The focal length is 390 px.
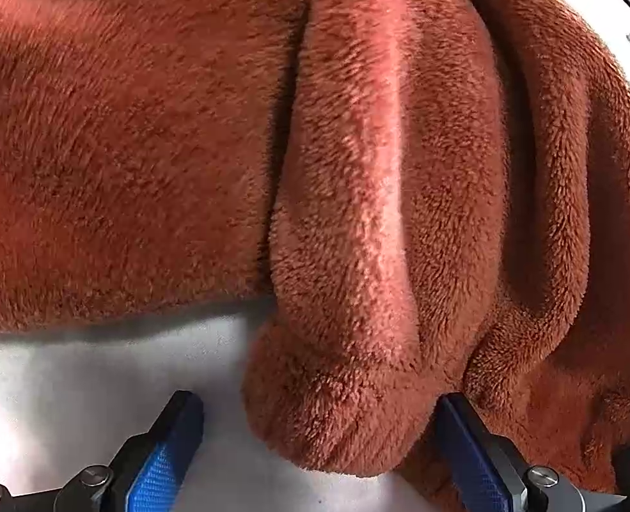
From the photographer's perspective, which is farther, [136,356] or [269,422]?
[136,356]

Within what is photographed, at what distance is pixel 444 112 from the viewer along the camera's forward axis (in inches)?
3.40

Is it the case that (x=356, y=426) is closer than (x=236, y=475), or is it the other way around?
(x=356, y=426)

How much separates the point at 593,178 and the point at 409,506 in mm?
124

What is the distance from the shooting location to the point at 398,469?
11.9cm

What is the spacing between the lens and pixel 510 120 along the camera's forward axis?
0.093m

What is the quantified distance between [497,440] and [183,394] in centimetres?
8.7

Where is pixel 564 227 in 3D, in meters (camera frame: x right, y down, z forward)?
(0.068, -0.009, 0.093)

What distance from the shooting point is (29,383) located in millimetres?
105

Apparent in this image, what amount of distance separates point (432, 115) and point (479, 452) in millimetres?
81

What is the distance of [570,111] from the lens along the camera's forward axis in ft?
0.277

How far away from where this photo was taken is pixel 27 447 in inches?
3.80

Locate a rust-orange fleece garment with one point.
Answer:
(203, 128)

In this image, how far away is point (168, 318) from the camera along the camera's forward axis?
12.5cm

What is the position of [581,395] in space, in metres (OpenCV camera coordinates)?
(0.105, 0.052, 0.122)

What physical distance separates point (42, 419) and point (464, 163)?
150mm

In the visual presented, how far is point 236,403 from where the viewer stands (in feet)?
0.391

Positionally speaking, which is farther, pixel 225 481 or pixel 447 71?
pixel 225 481
